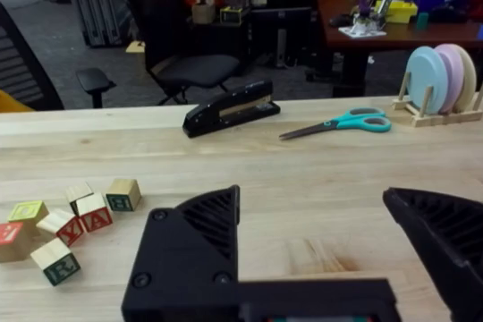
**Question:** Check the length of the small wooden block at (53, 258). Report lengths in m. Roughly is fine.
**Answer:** 0.04 m

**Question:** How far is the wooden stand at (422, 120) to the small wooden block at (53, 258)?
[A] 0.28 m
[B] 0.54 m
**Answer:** B

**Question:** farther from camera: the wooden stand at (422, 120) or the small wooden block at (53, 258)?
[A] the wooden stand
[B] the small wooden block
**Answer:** A

